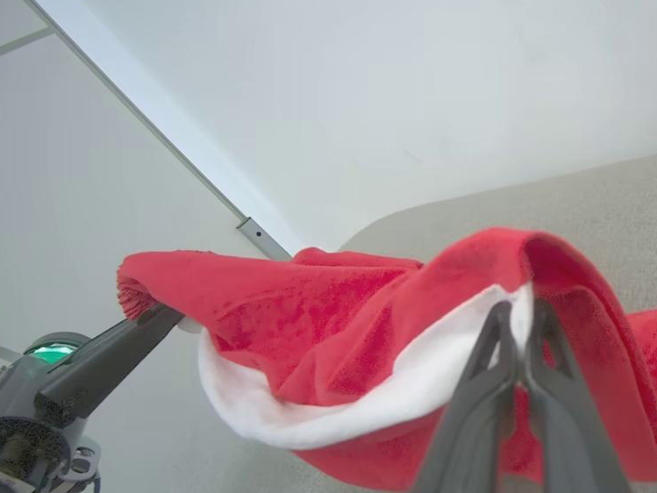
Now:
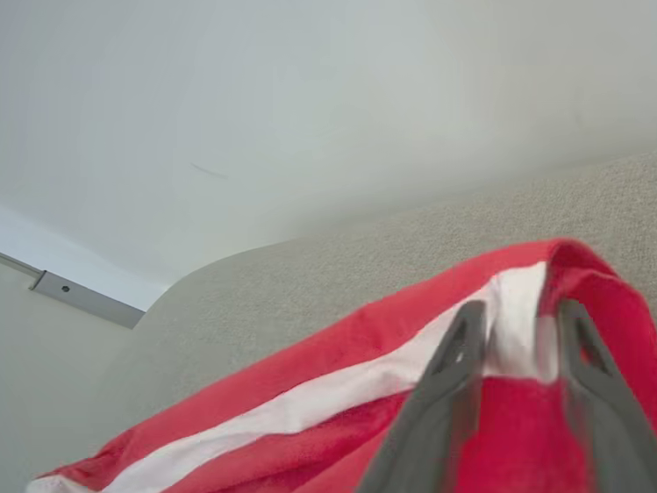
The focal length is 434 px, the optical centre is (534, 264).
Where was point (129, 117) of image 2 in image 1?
[464, 47]
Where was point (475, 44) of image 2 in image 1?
out of view
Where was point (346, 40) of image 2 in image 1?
out of view
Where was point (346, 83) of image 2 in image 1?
[613, 19]
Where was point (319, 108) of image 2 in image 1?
[590, 38]
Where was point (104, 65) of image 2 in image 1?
[467, 10]
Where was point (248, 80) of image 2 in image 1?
[552, 19]
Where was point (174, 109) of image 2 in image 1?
[496, 41]
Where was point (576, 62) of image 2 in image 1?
out of view
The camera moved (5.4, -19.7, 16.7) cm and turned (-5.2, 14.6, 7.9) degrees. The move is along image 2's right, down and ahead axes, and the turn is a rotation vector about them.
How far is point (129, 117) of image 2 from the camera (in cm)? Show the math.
In image 1: (464, 47)
Lens distortion: too large to triangulate
Depth ≈ 34.2 cm
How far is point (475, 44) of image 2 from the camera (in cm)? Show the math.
In image 1: out of view, so can't triangulate
Depth ≈ 25.8 cm
